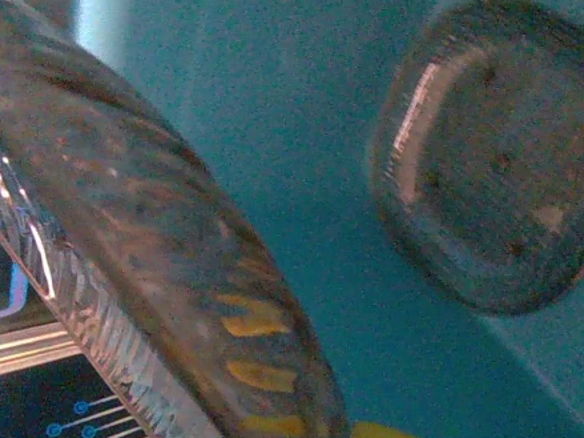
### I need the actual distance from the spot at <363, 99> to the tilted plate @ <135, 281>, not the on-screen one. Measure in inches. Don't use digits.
Ten inches.

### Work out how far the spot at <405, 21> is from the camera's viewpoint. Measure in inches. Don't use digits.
Eleven inches.

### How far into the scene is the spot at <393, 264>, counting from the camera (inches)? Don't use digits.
Twelve inches.

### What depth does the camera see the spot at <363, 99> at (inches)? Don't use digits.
Twelve inches.

